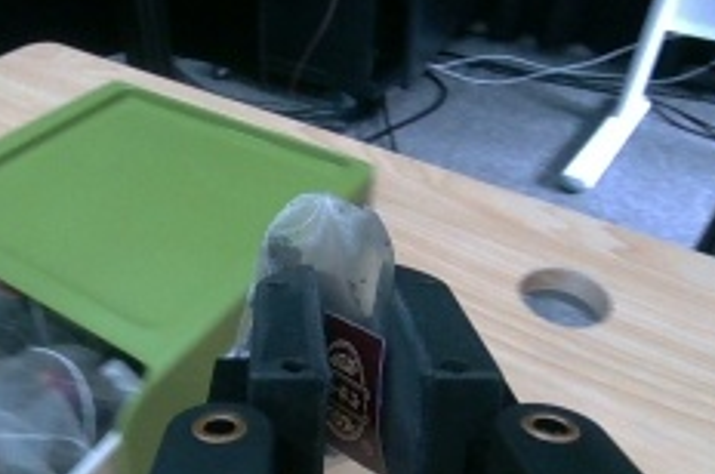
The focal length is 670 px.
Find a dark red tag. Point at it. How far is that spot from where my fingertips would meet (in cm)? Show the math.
Where the fingertips would meet: pixel (332, 334), depth ≈ 11.2 cm
Dark red tag: pixel (355, 346), depth ≈ 9.4 cm
Ahead = object depth - fingertip depth = 9.4 - 11.2 = -1.8 cm
Right of the fingertips ≈ 0.2 cm
Down from the fingertips ≈ 0.1 cm
Total distance = sqrt(ahead^2 + right^2 + down^2) = sqrt((-1.8)^2 + 0.2^2 + 0.1^2) = 1.8 cm
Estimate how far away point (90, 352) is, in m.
0.211
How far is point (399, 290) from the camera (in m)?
0.096
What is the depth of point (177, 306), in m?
0.196
